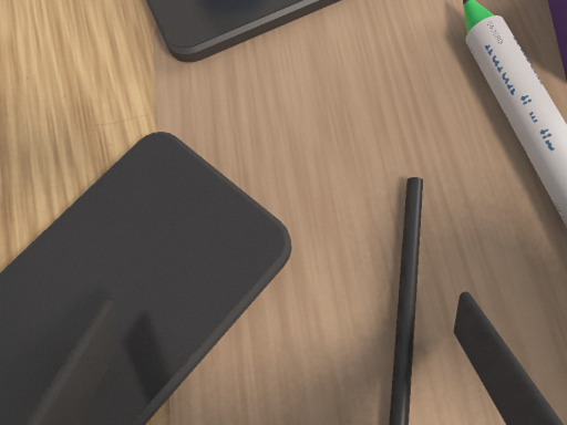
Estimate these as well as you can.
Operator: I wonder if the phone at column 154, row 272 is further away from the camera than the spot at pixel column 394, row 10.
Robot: no
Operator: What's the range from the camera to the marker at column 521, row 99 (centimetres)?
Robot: ~14.3 cm
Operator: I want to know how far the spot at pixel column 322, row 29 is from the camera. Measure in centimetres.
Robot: ~17.6 cm
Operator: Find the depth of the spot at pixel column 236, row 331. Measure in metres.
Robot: ~0.138 m
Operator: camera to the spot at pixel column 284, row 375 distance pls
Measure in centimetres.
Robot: ~13.2 cm
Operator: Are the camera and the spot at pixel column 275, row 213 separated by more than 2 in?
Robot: yes
